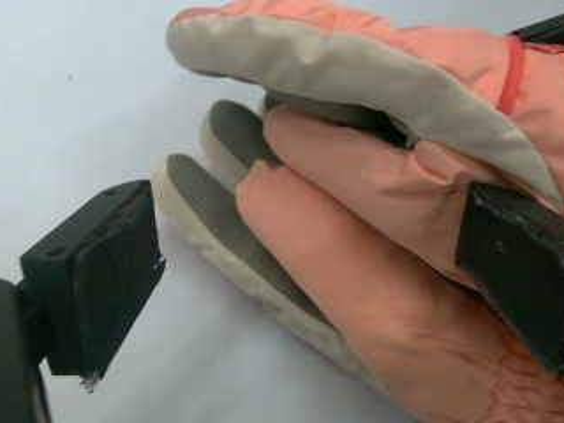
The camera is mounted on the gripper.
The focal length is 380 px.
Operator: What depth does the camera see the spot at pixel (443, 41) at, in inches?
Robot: About 3.7 inches
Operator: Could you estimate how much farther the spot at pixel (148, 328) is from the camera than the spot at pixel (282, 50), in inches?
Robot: About 2.4 inches
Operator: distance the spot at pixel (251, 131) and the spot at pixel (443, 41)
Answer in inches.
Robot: About 3.3 inches
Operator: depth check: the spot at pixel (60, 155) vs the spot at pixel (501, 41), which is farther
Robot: The spot at pixel (60, 155)
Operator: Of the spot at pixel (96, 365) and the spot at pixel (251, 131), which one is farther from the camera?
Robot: The spot at pixel (251, 131)
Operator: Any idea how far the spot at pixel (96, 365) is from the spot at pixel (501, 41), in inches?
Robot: About 4.8 inches
